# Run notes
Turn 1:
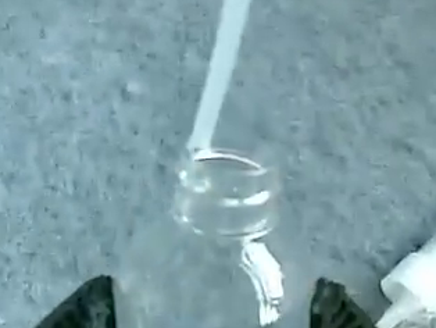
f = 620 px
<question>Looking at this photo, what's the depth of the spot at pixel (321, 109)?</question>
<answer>28.7 cm.</answer>
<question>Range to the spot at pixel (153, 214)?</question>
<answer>25.4 cm.</answer>
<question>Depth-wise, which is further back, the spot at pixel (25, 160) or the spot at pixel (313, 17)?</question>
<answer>The spot at pixel (313, 17).</answer>
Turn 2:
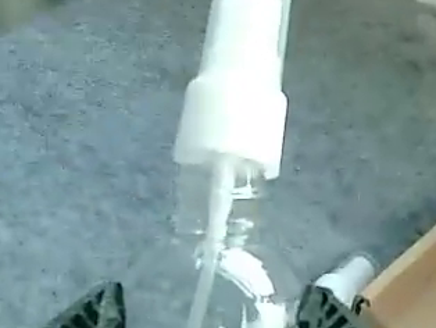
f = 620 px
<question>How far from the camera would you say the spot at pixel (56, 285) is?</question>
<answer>29.0 cm.</answer>
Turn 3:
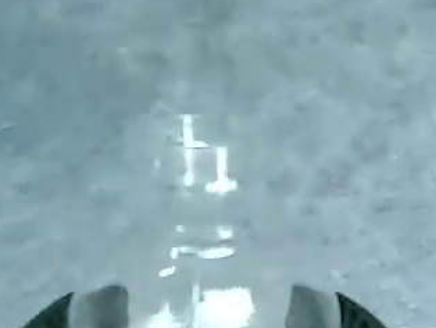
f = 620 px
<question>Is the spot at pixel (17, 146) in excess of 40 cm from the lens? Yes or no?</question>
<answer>No.</answer>
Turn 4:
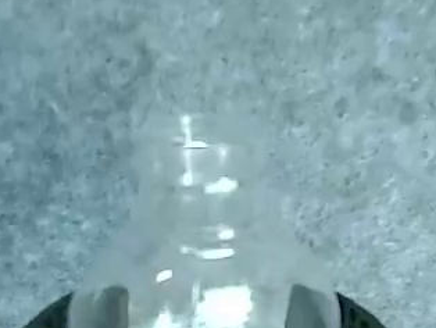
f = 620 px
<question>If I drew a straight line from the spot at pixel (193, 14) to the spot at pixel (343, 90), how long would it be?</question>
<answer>4.3 cm.</answer>
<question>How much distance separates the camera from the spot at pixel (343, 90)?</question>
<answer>16.0 cm.</answer>
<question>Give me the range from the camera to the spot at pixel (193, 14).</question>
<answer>15.1 cm.</answer>
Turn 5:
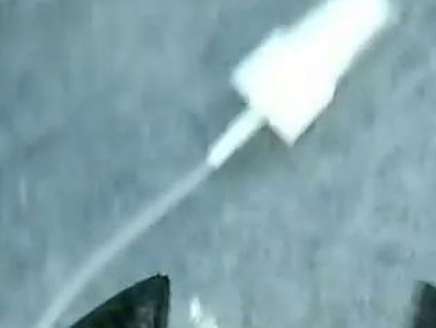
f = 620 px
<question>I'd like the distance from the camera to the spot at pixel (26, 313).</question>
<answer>18.5 cm.</answer>
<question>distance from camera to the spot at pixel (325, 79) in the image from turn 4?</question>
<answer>15.9 cm.</answer>
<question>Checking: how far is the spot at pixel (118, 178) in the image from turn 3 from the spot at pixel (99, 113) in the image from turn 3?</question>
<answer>2.0 cm.</answer>
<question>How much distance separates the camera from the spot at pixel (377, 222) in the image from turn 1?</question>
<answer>26.3 cm.</answer>
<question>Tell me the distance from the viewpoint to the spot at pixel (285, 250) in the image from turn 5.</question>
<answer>17.8 cm.</answer>
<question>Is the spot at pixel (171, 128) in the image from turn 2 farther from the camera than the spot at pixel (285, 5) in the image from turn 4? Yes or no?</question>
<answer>Yes.</answer>
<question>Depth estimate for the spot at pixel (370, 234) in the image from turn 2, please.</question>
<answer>31.9 cm.</answer>
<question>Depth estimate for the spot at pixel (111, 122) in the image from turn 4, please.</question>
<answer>15.1 cm.</answer>
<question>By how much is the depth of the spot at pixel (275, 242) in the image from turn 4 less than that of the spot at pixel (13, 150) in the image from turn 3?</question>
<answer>3.0 cm.</answer>
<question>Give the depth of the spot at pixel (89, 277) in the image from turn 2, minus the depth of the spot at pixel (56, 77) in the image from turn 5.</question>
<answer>12.2 cm.</answer>
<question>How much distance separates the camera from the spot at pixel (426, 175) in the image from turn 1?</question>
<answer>27.7 cm.</answer>
